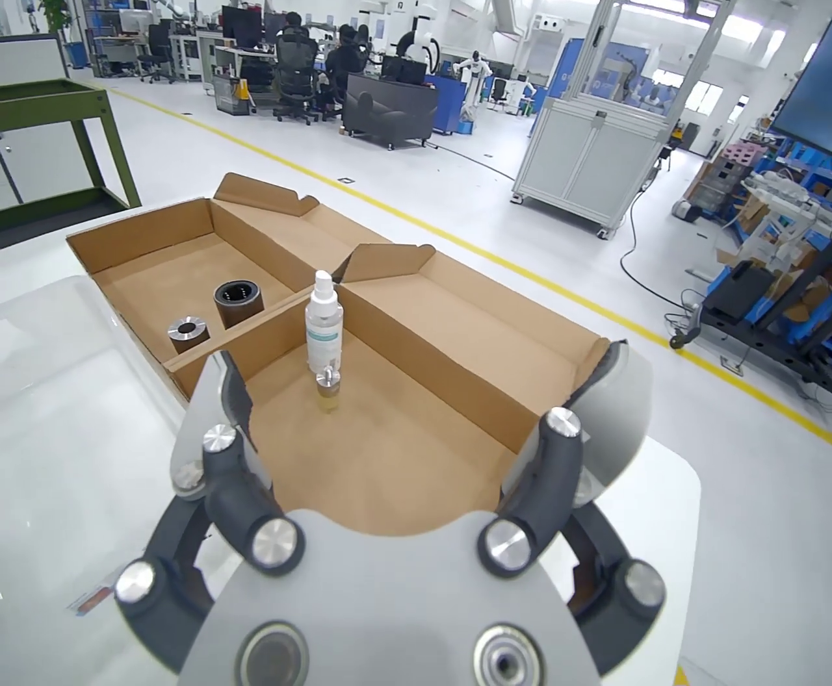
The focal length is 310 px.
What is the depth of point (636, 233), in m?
2.829
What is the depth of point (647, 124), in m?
2.103
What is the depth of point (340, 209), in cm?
213.6
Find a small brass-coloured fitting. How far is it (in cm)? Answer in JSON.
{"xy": [327, 390], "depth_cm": 34.0}
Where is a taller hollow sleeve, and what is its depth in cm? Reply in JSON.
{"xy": [238, 301], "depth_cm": 35.8}
